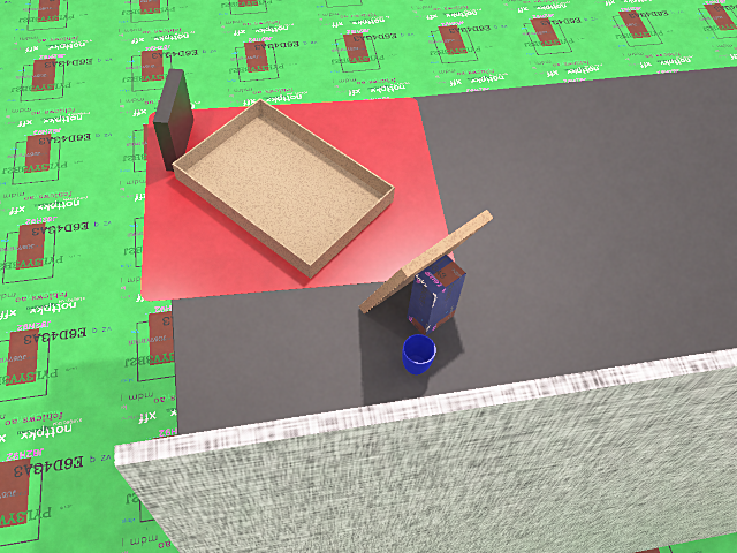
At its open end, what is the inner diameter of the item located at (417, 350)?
About 0.05 m
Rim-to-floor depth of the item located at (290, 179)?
About 0.04 m
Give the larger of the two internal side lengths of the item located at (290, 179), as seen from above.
About 0.32 m
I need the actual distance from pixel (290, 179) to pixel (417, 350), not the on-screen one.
About 0.41 m
